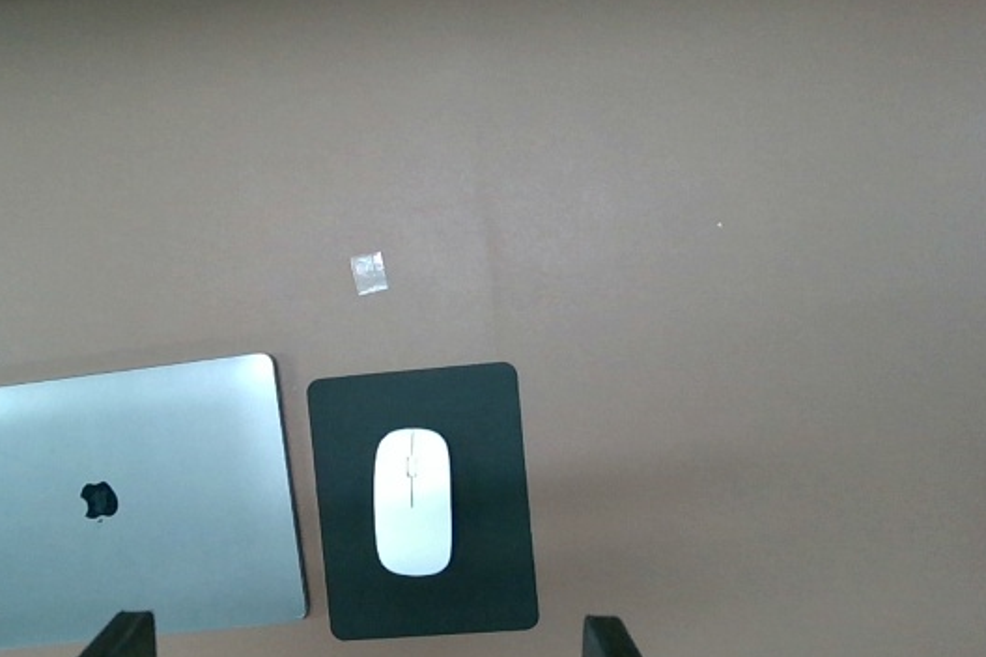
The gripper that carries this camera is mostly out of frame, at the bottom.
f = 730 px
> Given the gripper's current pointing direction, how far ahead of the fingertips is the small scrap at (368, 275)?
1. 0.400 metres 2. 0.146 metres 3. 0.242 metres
1
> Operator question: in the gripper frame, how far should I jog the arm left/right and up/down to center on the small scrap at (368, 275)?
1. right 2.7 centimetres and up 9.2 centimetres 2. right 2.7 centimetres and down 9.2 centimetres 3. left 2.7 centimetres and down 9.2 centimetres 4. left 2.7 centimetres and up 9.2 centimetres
4
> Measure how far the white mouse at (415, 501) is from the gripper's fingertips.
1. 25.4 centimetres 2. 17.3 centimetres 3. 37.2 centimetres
3
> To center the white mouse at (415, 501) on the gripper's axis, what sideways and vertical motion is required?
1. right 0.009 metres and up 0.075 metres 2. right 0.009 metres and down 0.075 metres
2
